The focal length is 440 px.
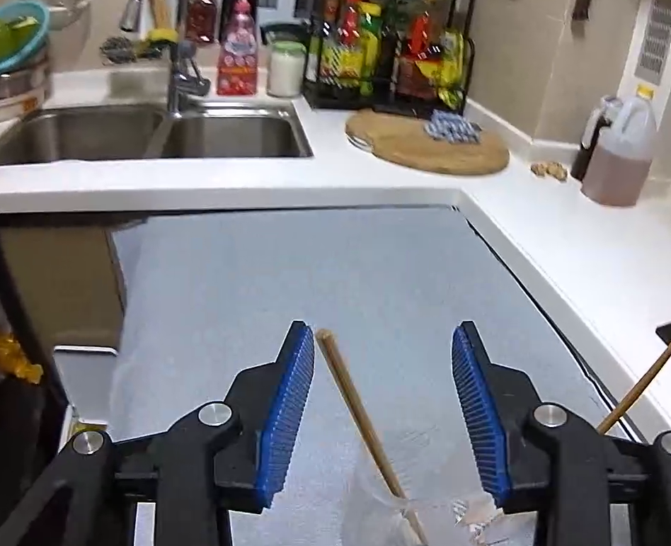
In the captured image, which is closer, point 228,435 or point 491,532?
point 228,435

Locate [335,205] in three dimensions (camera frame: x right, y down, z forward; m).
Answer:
(-0.001, -0.106, 0.683)

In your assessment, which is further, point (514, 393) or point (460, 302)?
point (460, 302)

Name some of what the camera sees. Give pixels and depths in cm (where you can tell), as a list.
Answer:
- white L-shaped counter (618, 258): 56.5 cm
- double sink (151, 134)
- grey mat (313, 273): 55.7 cm
- clear glass (384, 531)

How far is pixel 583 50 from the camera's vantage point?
69.3 centimetres

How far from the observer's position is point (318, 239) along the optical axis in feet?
2.021

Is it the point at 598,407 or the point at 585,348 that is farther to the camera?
the point at 585,348

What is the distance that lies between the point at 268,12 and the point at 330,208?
735 mm

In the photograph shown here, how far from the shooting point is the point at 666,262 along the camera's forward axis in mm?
572

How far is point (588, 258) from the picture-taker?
559 mm

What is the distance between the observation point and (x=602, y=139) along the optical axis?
27.11 inches

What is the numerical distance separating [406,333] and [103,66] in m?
1.031

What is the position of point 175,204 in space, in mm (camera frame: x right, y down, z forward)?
(-244, -98, 619)

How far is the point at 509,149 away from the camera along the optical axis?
89.1 cm

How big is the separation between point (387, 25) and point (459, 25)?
208 mm

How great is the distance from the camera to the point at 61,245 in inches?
24.29

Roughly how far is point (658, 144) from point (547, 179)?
0.284 m

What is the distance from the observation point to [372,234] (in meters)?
0.639
